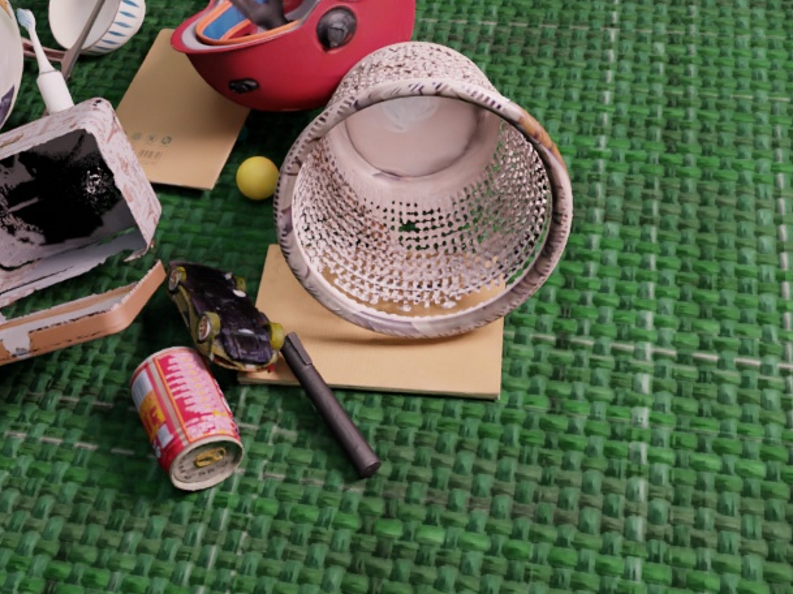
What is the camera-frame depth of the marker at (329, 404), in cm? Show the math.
Edge pixels: (284, 336), (373, 474)
Real size parallel to the image plane ≈ 12.9 cm
Size in pixels = √((373 − 284)² + (474 − 336)²) = 164 px
Focal length ≈ 1190 px
Distance from the camera = focal length × real size / size in pixels = 1190 × 12.9 / 164 = 93.6 cm
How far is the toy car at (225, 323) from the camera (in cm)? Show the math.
Edge pixels: (176, 260), (264, 369)
Real size parallel to the image plane ≈ 11.6 cm
Size in pixels = √((264 − 176)² + (369 − 260)²) = 140 px
Distance from the camera = focal length × real size / size in pixels = 1190 × 11.6 / 140 = 98.6 cm
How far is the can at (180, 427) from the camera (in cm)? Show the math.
Edge pixels: (160, 350), (216, 485)
Real size parallel to the image plane ≈ 11.3 cm
Size in pixels = √((216 − 160)² + (485 − 350)²) = 146 px
Distance from the camera = focal length × real size / size in pixels = 1190 × 11.3 / 146 = 92.1 cm
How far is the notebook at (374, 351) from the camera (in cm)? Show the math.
Edge pixels: (255, 304), (503, 323)
Real size parallel to the image plane ≈ 20.9 cm
Size in pixels = √((503 − 255)² + (323 − 304)²) = 249 px
Distance from the camera = focal length × real size / size in pixels = 1190 × 20.9 / 249 = 99.9 cm
